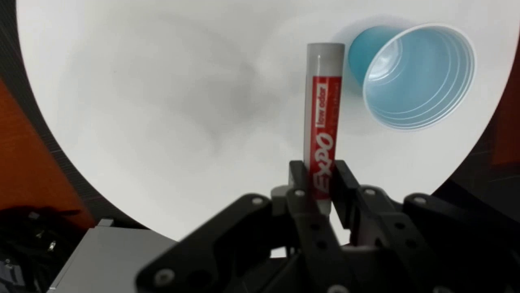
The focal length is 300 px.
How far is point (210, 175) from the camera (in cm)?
45.4
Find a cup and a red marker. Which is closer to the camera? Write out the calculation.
Cup: at (423, 77), depth ≈ 32.0 cm
Red marker: at (323, 102), depth ≈ 14.4 cm
Compare the depths: 14.4 < 32.0
Closer to the camera: red marker
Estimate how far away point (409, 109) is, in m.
0.306
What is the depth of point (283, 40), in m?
0.358
